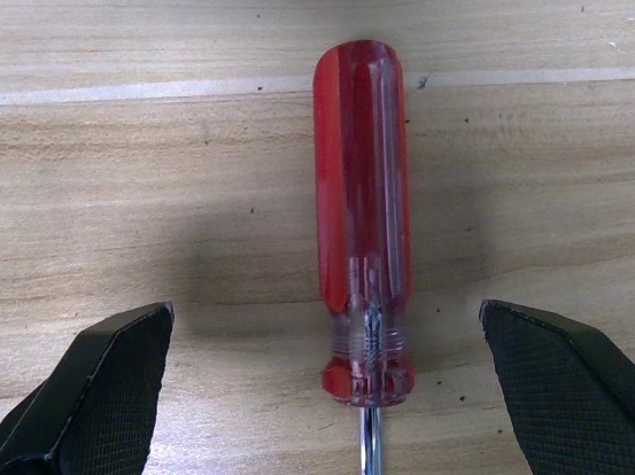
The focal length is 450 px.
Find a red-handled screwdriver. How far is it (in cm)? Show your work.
Location: (366, 263)
Edge pixels: (322, 297), (407, 294)
Size in pixels = √((407 − 322)² + (297 − 294)²) = 85 px
True size ≈ 2.0 cm
Distance = focal length × true size ÷ size in pixels = 450 × 2.0 ÷ 85 = 10.6 cm
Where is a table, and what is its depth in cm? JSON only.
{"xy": [92, 172], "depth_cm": 11.9}
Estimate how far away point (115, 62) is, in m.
0.12
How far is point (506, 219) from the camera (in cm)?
12.4
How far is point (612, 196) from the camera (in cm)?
12.7
